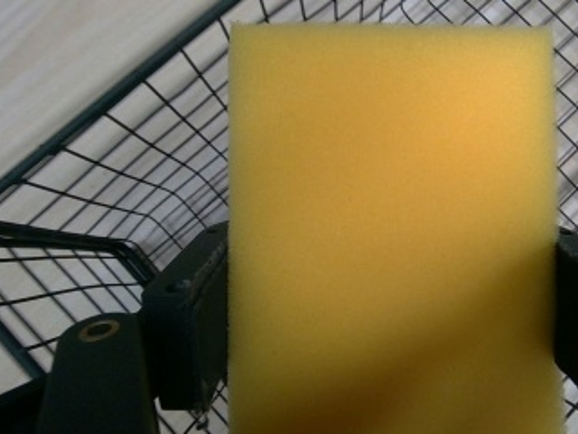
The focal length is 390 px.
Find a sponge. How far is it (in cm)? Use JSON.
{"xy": [391, 225], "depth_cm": 7.7}
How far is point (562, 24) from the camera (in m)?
0.181
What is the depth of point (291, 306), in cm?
7.6
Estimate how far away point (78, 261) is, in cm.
16.5
